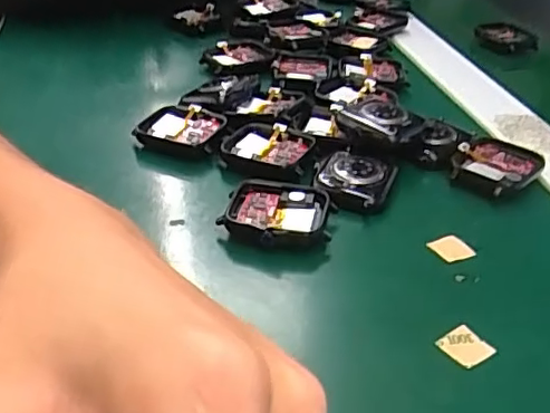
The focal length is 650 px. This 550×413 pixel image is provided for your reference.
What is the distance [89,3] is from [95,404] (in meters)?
0.41

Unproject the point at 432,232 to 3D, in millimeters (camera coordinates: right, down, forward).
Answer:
(70, 12, 290)

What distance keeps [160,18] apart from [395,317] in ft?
1.12

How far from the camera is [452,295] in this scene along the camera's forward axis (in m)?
0.26

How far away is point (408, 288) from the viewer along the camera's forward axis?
26.0 cm

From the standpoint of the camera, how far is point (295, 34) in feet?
1.52

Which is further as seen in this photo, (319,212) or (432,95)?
(432,95)

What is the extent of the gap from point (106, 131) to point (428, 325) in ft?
0.73

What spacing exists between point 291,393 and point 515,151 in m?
0.25

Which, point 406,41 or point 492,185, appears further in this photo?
point 406,41

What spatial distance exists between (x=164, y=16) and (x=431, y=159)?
0.26m

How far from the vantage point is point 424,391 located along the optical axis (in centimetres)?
21.5

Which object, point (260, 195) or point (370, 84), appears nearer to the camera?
point (260, 195)

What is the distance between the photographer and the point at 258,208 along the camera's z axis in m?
0.29

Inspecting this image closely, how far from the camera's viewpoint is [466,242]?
280mm

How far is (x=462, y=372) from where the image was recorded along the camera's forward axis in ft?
0.73

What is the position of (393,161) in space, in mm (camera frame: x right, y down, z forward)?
(59, -23, 328)

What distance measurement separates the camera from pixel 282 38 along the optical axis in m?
0.45

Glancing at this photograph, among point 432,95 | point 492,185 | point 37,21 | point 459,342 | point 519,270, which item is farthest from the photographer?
point 37,21

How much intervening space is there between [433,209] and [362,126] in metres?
0.06

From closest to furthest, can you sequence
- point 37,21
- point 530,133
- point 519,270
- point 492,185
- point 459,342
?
point 459,342, point 519,270, point 492,185, point 530,133, point 37,21

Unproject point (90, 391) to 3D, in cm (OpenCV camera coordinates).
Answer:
(-3.8, 3.8, 13.4)

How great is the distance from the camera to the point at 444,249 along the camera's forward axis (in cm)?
27.9
